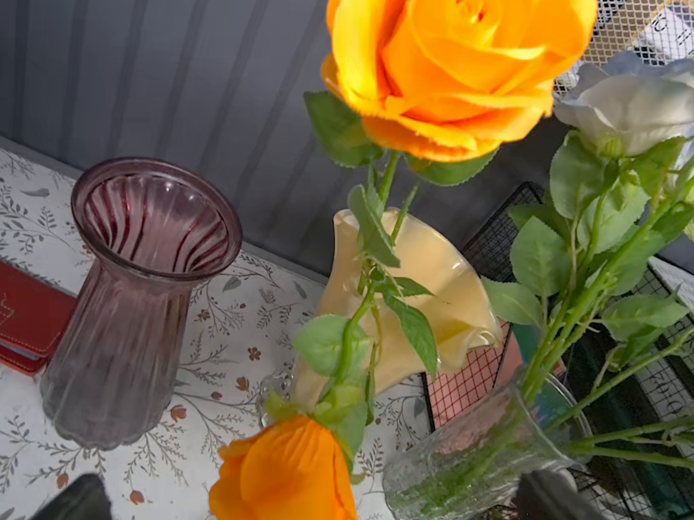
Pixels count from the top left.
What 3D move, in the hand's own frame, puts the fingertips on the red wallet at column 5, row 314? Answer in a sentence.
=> Move the gripper 10.1 inches to the left, 4.6 inches down and 9.3 inches forward.
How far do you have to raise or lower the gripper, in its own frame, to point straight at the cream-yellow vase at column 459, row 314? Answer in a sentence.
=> Move 4.3 inches down.
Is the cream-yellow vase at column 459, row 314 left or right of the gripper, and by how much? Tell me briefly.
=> 4.8 inches to the right or so.
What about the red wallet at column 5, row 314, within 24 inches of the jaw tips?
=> Yes
